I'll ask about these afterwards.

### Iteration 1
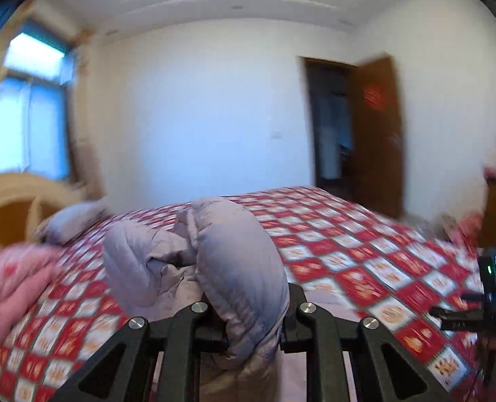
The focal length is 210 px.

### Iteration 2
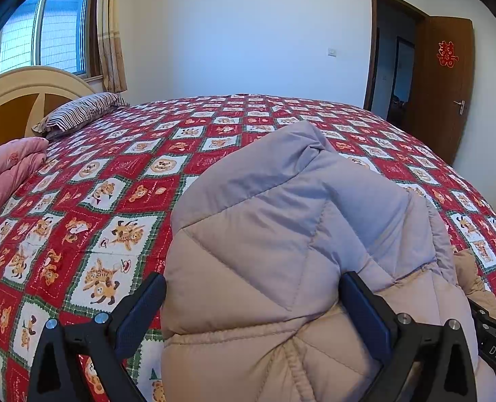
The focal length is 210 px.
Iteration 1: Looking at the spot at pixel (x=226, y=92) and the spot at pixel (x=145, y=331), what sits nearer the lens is the spot at pixel (x=145, y=331).
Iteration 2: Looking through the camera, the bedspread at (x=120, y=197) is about 0.29 m away.
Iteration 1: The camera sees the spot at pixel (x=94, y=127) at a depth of 1.61 m.
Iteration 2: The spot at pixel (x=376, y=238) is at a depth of 0.11 m.
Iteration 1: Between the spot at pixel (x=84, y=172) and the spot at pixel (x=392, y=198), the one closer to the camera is the spot at pixel (x=84, y=172).
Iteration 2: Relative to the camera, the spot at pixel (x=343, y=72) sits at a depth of 1.67 m.
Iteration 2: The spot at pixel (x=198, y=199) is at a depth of 0.12 m.
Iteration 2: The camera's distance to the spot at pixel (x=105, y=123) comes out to 0.81 m.
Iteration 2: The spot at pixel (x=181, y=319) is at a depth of 0.09 m.
